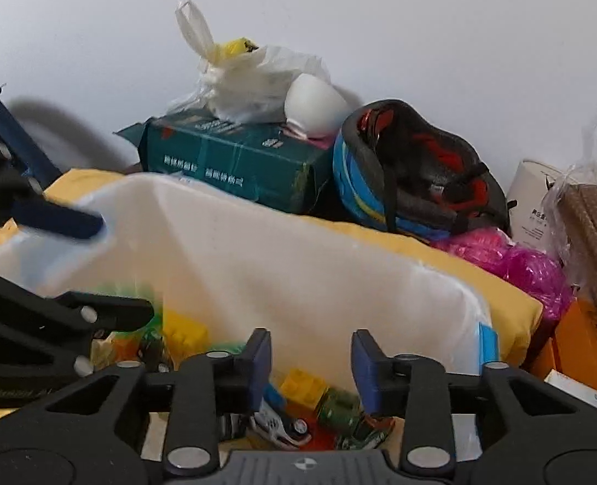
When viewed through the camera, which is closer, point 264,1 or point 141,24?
point 264,1

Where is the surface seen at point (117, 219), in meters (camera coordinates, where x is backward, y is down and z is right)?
(-0.277, -0.017, -0.132)

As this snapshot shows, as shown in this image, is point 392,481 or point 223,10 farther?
point 223,10

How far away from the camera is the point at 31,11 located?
73.4 centimetres

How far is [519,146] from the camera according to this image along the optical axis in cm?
52.9

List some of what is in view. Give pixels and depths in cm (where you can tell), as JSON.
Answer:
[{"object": "white car", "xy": [280, 426], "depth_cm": 23.5}, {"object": "dark green tissue pack", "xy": [235, 160], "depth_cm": 52.2}, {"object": "green car", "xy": [344, 409], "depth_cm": 26.0}, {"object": "plastic bag", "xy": [245, 77], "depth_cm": 53.1}, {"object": "white bowl", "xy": [313, 102], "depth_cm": 53.0}, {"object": "blue helmet", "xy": [403, 171]}]

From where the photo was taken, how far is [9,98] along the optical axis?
0.90m

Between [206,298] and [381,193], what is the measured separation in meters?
0.24

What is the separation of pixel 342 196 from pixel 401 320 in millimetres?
278

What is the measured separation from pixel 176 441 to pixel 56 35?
102.0cm

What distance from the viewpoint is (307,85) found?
528mm

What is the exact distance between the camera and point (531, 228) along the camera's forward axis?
0.49 metres

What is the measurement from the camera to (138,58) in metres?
0.71

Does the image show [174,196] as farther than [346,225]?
No

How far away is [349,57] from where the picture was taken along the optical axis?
57.3 centimetres

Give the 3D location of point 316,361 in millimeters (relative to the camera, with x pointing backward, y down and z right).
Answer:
(-303, 90, 13)

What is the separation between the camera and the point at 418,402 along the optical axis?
0.240 ft

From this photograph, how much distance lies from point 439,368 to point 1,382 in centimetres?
11.2
